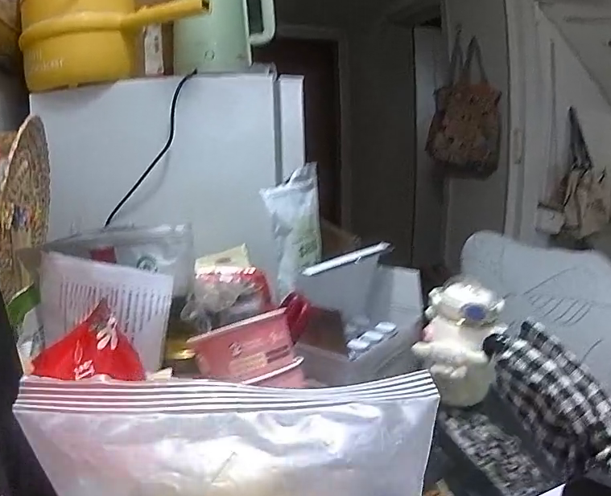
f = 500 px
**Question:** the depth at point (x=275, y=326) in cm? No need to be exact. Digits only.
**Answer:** 39

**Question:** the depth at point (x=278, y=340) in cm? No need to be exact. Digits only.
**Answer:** 39

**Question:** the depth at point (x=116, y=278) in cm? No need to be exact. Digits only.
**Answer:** 42

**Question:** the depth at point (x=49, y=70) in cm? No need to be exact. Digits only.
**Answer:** 76

